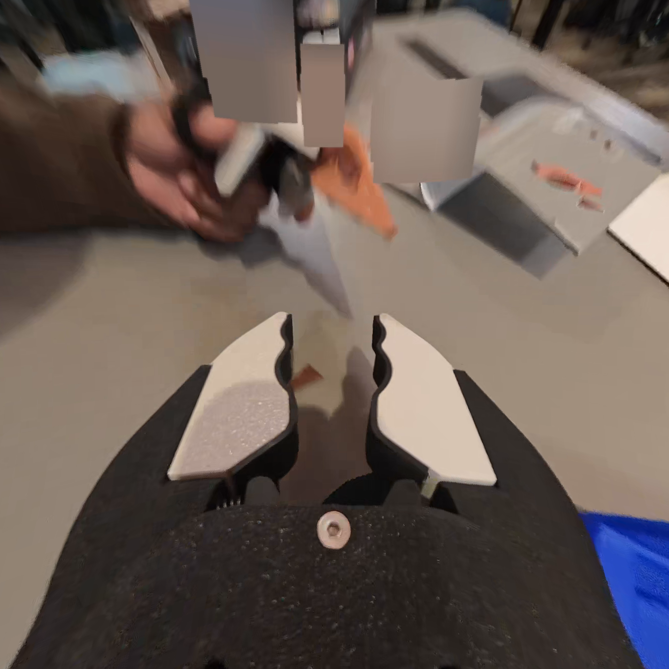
In terms of distance to the camera, between the open booklet near (x=543, y=217) and the surface at (x=103, y=17) the larger belongs to the surface at (x=103, y=17).
Comparing how far the surface at (x=498, y=212) and the surface at (x=286, y=588) are from the camera, the farther is the surface at (x=498, y=212).
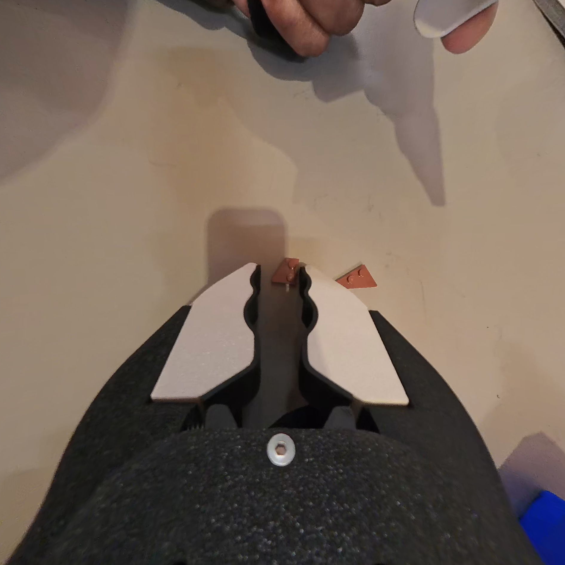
In terms of distance to the camera, between the small brown wedge plate near (x=285, y=275) and the surface at (x=199, y=314) the larger belongs to the small brown wedge plate near (x=285, y=275).
Comparing how far the surface at (x=304, y=94) and the surface at (x=164, y=395) are from the camera, the farther is the surface at (x=304, y=94).
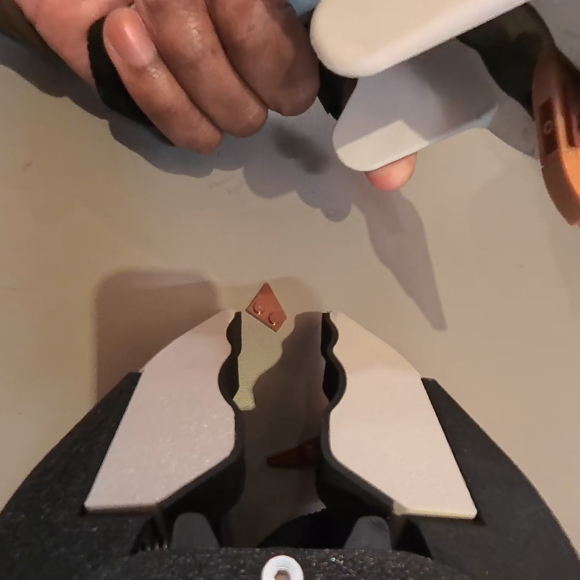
In terms of distance to the camera, between the surface at (x=31, y=364) and the shiny metal screw near (x=282, y=579) the larger belongs to the surface at (x=31, y=364).
Comparing how far the surface at (x=381, y=467) and the surface at (x=297, y=203) are from the camera, the farther is the surface at (x=297, y=203).
